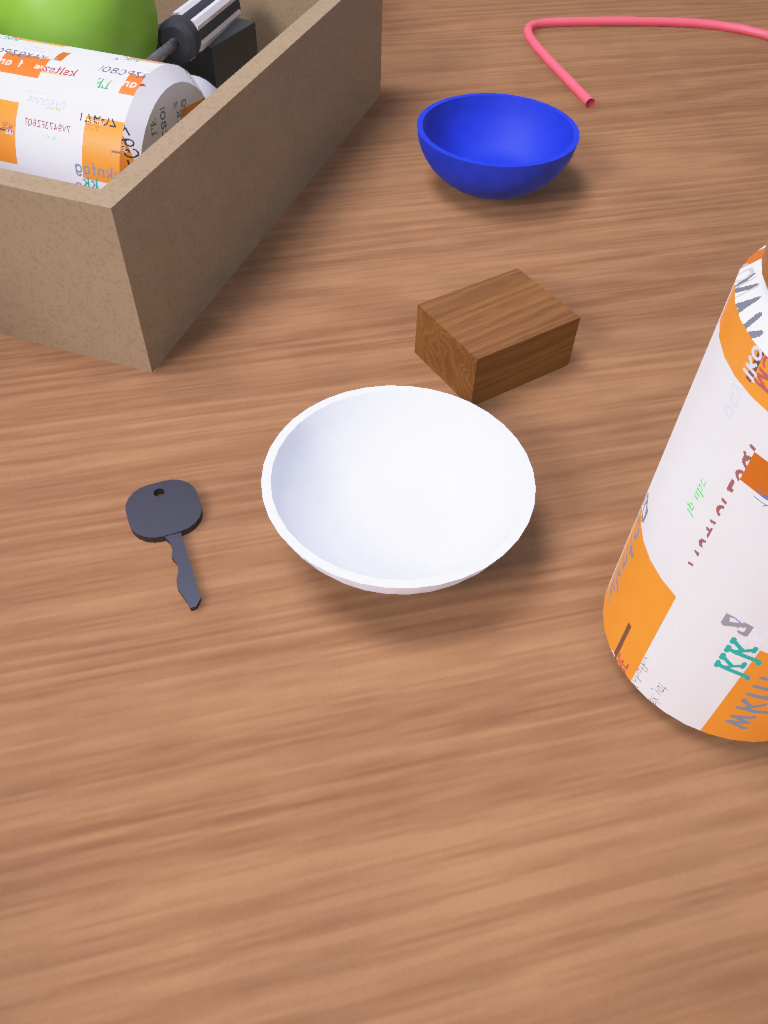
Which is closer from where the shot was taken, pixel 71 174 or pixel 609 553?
pixel 609 553

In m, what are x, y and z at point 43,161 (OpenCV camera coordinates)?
(-0.146, -0.150, 0.343)

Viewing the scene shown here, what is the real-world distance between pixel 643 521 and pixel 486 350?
0.12m

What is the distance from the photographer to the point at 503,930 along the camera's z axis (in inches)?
8.07

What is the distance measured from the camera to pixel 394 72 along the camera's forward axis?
551mm

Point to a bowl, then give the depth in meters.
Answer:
[398, 488], 0.297 meters

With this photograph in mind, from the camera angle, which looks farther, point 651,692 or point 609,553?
point 609,553

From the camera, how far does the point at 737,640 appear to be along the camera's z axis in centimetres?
20.2

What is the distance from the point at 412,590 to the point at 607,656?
0.227ft

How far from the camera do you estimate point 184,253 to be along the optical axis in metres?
0.34

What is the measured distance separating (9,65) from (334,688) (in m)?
0.30

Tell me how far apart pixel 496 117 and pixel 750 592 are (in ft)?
1.22

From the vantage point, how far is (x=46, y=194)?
290 millimetres

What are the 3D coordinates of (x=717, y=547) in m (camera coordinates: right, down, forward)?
(0.079, 0.008, 0.190)

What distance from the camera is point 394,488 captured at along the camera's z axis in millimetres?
297

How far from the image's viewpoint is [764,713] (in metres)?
0.22

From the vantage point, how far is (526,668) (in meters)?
0.25

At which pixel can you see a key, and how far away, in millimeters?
[169, 525], 284 millimeters

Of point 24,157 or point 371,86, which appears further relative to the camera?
point 371,86
